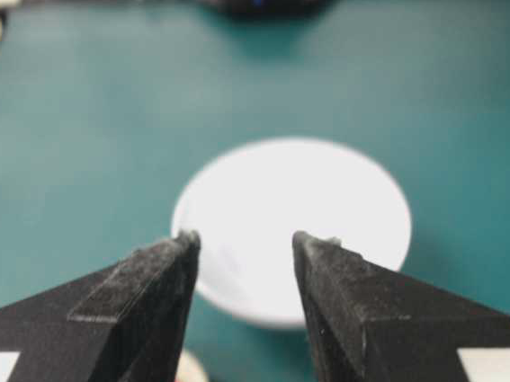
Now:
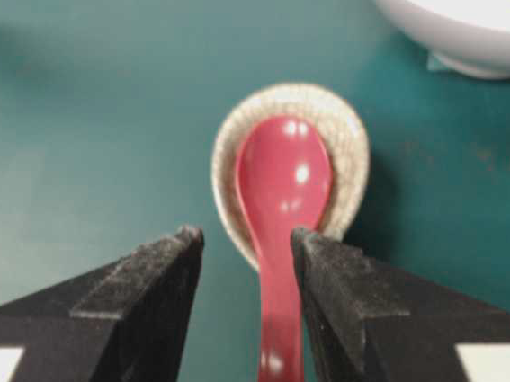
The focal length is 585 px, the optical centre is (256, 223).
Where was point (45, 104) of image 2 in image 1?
out of view
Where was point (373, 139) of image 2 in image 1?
[215, 371]
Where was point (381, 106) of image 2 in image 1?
[219, 344]
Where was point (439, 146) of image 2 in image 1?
[260, 371]
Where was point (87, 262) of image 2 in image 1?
out of view
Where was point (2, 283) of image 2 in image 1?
out of view
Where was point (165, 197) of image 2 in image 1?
out of view
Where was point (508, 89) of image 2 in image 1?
hidden
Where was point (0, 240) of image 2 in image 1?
out of view
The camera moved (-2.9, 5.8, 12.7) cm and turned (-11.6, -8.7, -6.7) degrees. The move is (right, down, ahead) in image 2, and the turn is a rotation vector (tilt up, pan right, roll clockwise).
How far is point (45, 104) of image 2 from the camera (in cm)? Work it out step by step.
In image 1: out of view, so can't triangulate
Estimated depth ~ 30.5 cm
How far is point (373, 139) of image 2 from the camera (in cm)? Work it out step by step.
In image 1: (215, 371)
Lens distortion: small
Without the rotation = (215, 371) rotated by (11.6, 8.7, 6.7) degrees = (294, 249)
Shift in y = 249 - 139 = 110 px
Pixels from centre = 249 - 223 = 26 px
Depth = (focal length * move down - pixels from centre * move ahead) / shift = (585 * 5.8 - 26 * 12.7) / 110 = (3393 - 330.2) / 110 = 3062.8 / 110 = 27.8 cm
